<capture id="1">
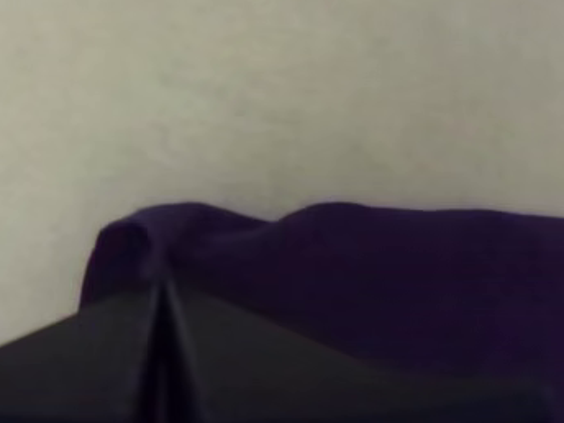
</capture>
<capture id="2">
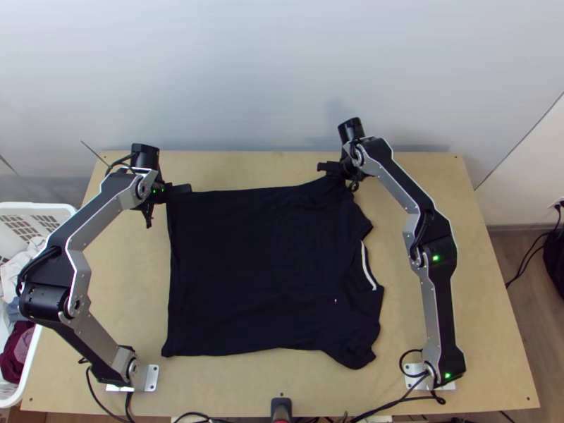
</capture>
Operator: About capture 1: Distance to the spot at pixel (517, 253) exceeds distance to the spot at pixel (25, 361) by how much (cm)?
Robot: 15.7 centimeters
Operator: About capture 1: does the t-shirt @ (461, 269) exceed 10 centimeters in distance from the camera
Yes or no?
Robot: Yes
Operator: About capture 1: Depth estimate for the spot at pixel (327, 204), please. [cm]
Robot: 20.2 centimeters
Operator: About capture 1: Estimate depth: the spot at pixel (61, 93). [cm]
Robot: 19.0 centimeters
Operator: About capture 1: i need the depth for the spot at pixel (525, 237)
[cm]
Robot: 21.9 centimeters
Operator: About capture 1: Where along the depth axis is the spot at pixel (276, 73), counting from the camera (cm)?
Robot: 21.2 centimeters
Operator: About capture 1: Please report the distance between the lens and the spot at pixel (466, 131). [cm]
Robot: 22.8 centimeters
